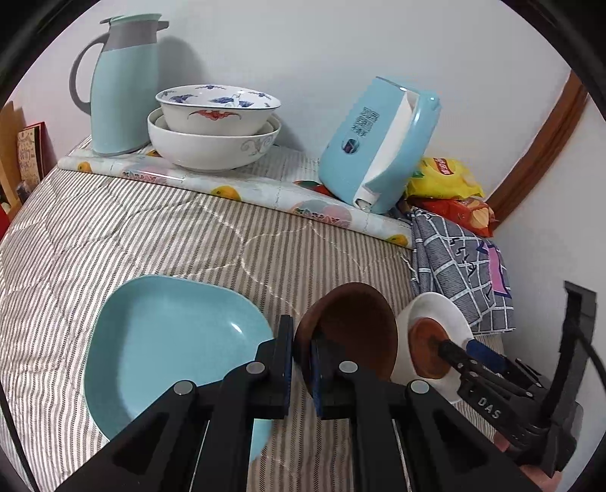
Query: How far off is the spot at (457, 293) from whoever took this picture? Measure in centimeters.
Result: 24 cm
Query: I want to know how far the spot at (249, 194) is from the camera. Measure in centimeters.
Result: 27 cm
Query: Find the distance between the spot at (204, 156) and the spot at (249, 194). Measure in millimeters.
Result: 72 mm
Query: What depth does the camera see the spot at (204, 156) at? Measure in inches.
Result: 9 in
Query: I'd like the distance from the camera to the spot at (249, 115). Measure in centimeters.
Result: 22 cm
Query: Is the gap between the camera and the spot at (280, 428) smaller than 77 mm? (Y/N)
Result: N
